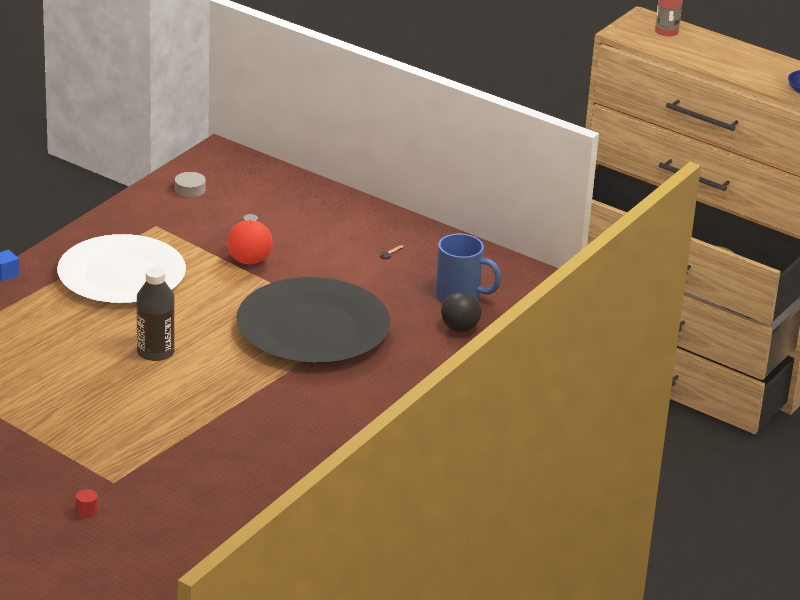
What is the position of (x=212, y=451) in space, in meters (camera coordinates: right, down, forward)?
(-0.278, 0.224, 3.677)

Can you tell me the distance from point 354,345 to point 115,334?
378 millimetres

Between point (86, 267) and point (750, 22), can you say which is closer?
point (86, 267)

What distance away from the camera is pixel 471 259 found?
3991 mm

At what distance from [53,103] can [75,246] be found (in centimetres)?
213.3

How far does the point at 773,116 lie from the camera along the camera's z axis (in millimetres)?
5149

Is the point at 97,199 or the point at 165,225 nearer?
the point at 165,225

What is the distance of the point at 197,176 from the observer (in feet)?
14.13

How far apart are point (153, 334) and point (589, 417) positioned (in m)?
0.69

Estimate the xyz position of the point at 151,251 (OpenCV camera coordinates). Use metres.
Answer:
(-0.412, -0.080, 4.113)

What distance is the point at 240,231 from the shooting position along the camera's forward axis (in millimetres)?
4077

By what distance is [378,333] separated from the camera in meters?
3.93

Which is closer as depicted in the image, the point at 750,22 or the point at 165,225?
the point at 165,225

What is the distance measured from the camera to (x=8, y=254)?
4042mm

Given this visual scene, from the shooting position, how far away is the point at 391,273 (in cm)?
411.2

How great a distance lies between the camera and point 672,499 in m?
5.20

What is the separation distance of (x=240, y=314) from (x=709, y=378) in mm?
1718
